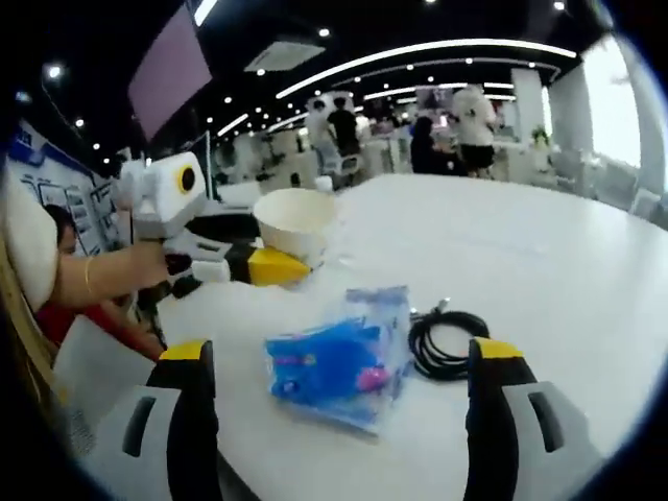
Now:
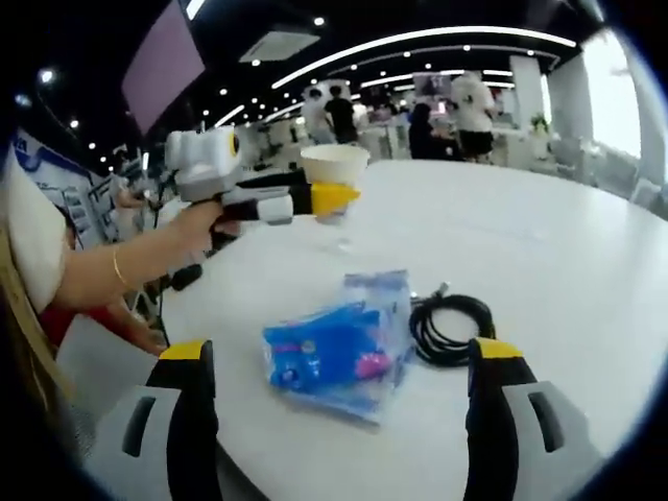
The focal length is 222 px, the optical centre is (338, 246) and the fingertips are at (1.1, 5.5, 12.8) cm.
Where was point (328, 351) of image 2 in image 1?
[329, 364]
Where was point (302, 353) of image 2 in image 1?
[303, 365]
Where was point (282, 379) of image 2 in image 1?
[283, 390]
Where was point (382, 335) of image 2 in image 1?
[382, 350]
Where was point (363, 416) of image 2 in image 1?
[363, 428]
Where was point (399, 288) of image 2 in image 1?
[399, 304]
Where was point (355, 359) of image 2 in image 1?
[356, 373]
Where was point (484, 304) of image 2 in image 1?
[482, 320]
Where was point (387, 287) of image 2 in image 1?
[388, 302]
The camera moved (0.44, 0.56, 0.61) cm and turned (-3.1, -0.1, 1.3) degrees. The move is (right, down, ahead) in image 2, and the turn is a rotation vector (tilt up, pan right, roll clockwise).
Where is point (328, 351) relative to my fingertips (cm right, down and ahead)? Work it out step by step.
Same point in image 1: (329, 364)
Lens distortion: small
With the camera's turn undone = (329, 364) rotated by (3.1, 0.1, -1.3) degrees = (332, 349)
Parallax in x = 332 - 328 = 4 px, too small to triangulate
Depth by eye: about 21.7 cm
Right of the camera: about -1.1 cm
Down from the camera: about 11.1 cm
Offset = (right, down, depth) - fingertips = (-1.1, 11.1, 21.7) - (1.1, 5.5, 12.8) = (-2.2, 5.6, 8.9) cm
Between the fingers? no
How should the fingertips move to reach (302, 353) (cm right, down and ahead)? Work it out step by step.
Same point in image 1: (303, 365)
Lens distortion: too large to triangulate
Depth by eye: about 22.2 cm
Right of the camera: about -4.0 cm
Down from the camera: about 11.8 cm
Offset = (right, down, depth) - fingertips = (-4.0, 11.8, 22.2) - (1.1, 5.5, 12.8) = (-5.1, 6.3, 9.4) cm
Between the fingers? no
